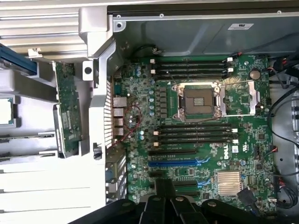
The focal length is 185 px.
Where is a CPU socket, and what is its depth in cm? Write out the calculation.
Position in the image: (197, 100)
Endpoints: (178, 102), (222, 101)
Size in pixels = sqrt((222 - 178)^2 + (102 - 101)^2) = 44 px
Actual size: about 8.5 cm
Depth = focal length * actual size / size in pixels = 185 * 8.5 / 44 = 35.7 cm
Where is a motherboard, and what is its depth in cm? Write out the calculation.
Position in the image: (243, 100)
Endpoints: (120, 138), (270, 131)
Size in pixels = sqrt((270 - 120)^2 + (138 - 131)^2) = 150 px
Actual size: about 29.2 cm
Depth = focal length * actual size / size in pixels = 185 * 29.2 / 150 = 36.0 cm
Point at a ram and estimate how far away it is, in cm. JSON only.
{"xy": [191, 66], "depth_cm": 36.0}
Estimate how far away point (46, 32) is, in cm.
39.0
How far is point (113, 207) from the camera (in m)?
0.097
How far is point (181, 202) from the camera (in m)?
0.102
